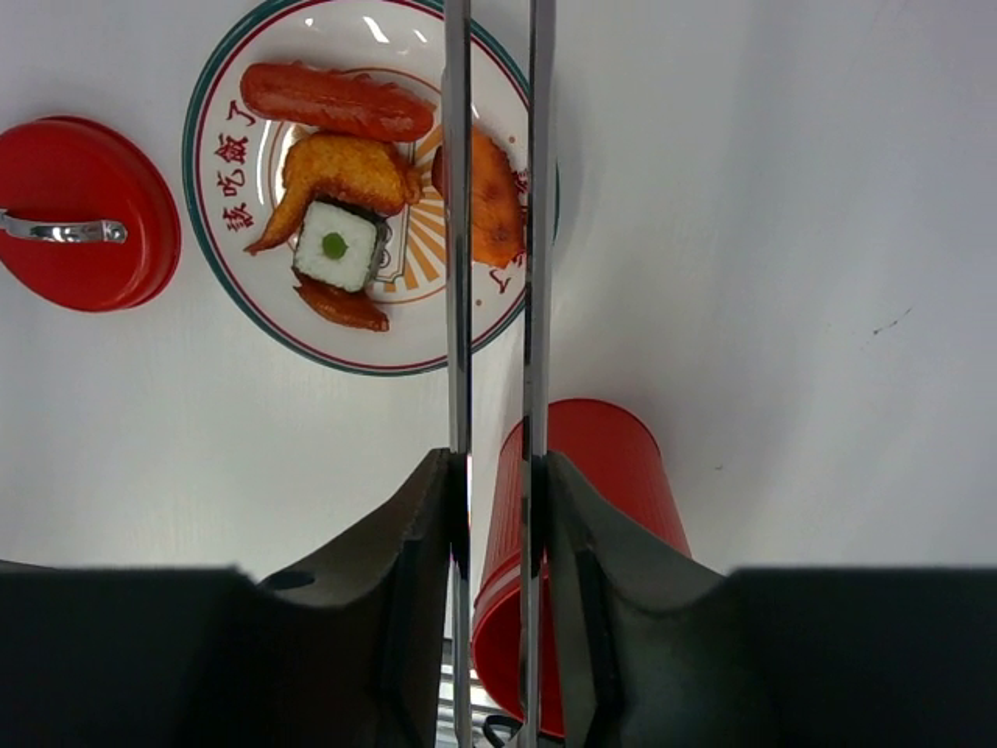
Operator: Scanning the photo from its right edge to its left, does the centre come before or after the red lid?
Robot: before
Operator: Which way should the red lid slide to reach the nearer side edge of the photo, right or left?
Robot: left
